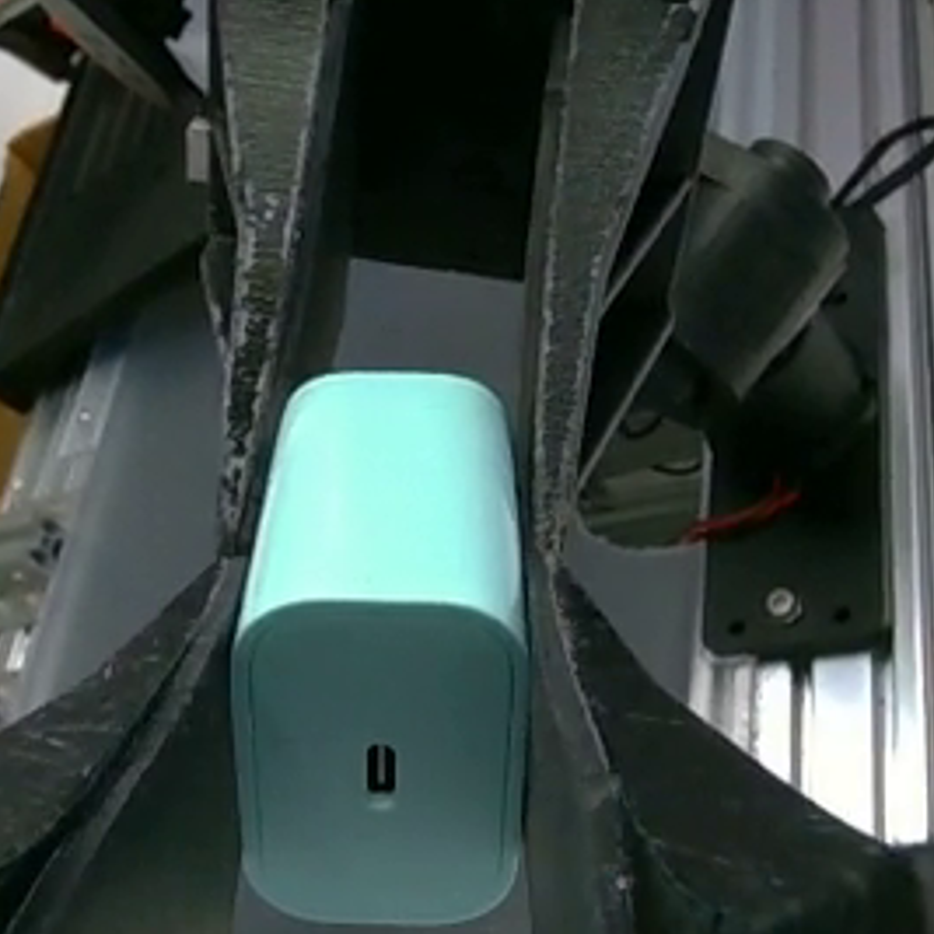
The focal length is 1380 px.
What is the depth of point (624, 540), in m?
0.57
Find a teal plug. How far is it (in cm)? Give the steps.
Position in the image: (383, 624)
Edge pixels: (236, 650), (522, 650)
Span in the image = 522 − 236 = 286 px
Physical span ≈ 2.5 cm
Distance from the camera = focal length × physical span ÷ span in the image = 1380 × 2.5 ÷ 286 = 12.1 cm
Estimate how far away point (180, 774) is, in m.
0.09
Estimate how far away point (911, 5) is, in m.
0.64
